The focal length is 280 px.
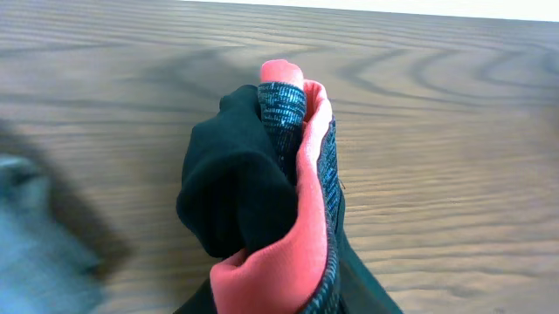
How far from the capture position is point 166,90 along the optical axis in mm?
273

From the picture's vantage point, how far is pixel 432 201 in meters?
0.293

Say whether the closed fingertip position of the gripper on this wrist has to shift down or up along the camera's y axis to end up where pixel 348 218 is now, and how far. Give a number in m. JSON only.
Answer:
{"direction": "down", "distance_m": 0.024}

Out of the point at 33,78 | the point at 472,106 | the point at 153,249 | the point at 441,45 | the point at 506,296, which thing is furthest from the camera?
the point at 441,45

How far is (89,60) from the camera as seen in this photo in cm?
26.7

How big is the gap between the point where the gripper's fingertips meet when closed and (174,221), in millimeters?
163

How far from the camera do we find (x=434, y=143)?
0.322 meters

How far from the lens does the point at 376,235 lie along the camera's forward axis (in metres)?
0.266

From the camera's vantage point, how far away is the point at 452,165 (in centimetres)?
31.6

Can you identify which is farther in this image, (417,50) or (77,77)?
(417,50)

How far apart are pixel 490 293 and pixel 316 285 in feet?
0.983

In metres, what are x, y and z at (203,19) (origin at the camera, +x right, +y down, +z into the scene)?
(-0.087, -0.153, 0.313)

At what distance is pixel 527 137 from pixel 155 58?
0.454 m

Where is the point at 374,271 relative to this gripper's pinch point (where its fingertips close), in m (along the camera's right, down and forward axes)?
(0.084, 0.069, 0.158)

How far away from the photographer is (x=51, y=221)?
21.2 centimetres

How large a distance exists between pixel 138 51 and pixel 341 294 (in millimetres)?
303

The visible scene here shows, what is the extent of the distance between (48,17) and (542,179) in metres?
0.570

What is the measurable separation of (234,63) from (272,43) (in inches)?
2.11

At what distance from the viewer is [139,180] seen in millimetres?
238

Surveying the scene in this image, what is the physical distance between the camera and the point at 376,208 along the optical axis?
0.907ft

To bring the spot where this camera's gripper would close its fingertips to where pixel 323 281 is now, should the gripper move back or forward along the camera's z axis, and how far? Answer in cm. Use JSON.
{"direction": "back", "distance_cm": 2.9}

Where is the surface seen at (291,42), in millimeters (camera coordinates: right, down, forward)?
(11, -134, 329)

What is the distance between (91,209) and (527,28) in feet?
2.080

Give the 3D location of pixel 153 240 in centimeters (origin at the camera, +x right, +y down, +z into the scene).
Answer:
(-10.2, 6.6, 22.4)

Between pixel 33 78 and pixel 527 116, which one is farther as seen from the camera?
pixel 527 116

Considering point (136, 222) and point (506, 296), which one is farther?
point (506, 296)

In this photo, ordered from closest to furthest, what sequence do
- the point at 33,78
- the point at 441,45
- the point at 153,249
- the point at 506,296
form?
the point at 153,249 → the point at 33,78 → the point at 506,296 → the point at 441,45
